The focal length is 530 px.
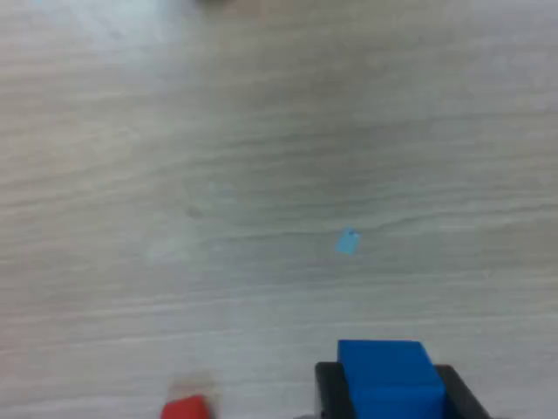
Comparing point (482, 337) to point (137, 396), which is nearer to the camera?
point (482, 337)

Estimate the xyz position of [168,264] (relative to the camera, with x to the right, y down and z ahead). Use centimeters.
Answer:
(-6.3, 3.0, 30.7)

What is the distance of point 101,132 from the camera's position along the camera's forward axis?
0.922 ft

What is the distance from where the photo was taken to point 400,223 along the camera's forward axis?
295 millimetres

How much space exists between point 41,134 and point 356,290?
0.630 feet

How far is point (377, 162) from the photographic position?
0.283 meters

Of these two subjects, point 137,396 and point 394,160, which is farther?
point 137,396

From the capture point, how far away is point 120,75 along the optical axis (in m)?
0.271

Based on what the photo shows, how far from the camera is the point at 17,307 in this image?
0.319m

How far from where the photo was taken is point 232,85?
271 mm

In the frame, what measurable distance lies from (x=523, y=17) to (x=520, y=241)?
117 mm

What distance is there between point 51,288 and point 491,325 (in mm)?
258

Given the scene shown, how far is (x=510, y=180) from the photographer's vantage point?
28.5 centimetres

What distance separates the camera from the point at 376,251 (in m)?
0.301

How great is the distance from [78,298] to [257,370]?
4.56 inches

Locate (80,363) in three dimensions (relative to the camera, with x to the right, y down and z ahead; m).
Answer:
(-0.121, 0.094, 0.331)

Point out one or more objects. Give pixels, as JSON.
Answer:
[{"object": "blue cube", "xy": [388, 377]}, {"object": "red cube", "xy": [187, 408]}]

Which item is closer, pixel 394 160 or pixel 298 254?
pixel 394 160
